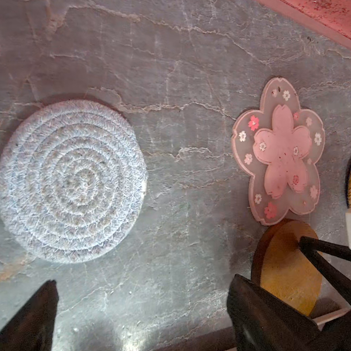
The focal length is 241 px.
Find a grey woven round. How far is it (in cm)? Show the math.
Pixel: (72, 180)
Edge pixels: (51, 104), (90, 260)
Apparent size = sqrt((90 - 51)^2 + (260 - 104)^2) = 161 px
Real size: about 10.7 cm
Distance from the camera = focal length * real size / apparent size = 241 * 10.7 / 161 = 16.0 cm
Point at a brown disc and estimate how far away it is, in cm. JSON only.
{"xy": [284, 269], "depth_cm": 25.8}
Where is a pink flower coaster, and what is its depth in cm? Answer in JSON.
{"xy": [279, 158], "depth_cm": 27.2}
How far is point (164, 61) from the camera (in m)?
0.212
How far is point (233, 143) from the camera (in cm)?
24.3
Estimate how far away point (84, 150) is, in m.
0.174
